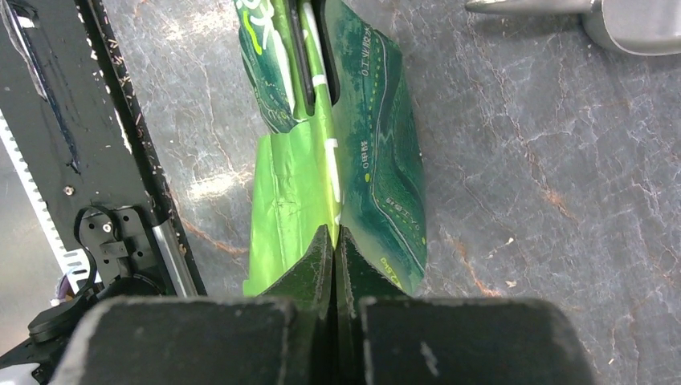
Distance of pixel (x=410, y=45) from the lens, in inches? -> 12
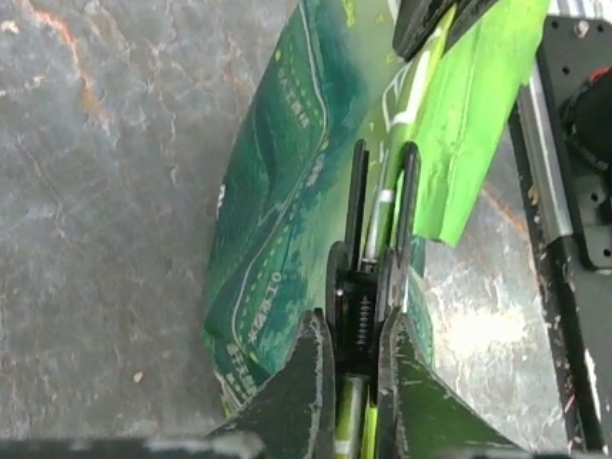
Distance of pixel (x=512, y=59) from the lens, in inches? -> 10
